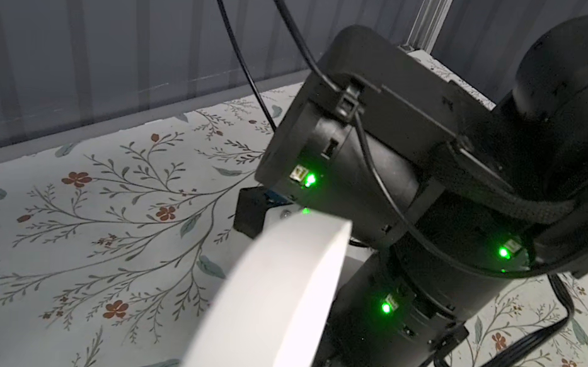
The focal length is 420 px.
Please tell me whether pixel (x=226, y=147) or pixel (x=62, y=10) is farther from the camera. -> pixel (x=226, y=147)
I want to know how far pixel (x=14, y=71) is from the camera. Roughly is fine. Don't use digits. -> forty-two centimetres
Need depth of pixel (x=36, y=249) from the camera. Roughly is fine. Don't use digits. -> thirty-six centimetres
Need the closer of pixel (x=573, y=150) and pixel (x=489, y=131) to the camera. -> pixel (x=573, y=150)
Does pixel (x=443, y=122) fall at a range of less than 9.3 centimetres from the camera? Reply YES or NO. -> NO
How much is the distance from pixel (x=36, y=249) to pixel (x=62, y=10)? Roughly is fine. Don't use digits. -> nineteen centimetres
